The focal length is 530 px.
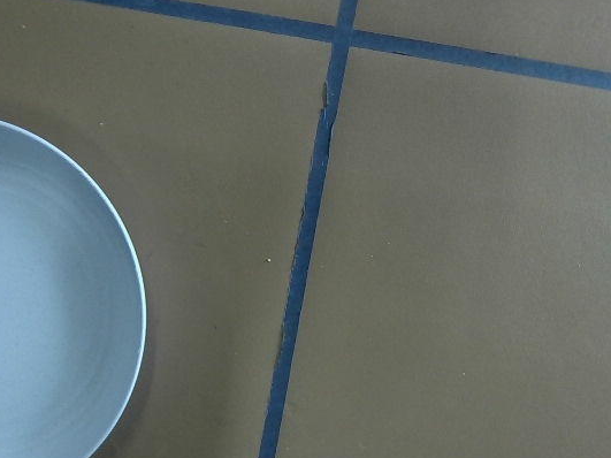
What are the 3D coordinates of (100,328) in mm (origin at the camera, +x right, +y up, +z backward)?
(-123, -60, -317)

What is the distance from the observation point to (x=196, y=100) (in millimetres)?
324

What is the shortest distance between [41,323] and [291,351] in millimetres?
152

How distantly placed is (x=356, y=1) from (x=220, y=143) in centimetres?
11.8

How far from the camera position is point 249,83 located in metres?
0.324

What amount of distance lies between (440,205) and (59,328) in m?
0.242

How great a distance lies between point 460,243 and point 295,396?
0.454 feet

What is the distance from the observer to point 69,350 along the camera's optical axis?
0.318 meters

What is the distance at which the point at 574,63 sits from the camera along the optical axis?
0.322 m

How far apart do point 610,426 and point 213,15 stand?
34.9 cm

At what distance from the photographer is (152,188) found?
1.068 ft

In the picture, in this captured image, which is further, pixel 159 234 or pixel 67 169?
pixel 159 234

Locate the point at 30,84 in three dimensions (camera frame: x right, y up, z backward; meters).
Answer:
(-0.168, 0.088, -0.325)

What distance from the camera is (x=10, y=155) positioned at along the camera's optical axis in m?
0.308

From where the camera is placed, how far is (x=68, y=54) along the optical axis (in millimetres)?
324

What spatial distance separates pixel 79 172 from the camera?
0.304 metres

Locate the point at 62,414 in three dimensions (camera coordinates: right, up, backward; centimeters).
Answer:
(-14.5, -11.1, -31.4)

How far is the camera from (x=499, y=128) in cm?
32.3

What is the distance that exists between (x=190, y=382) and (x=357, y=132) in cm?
18.5
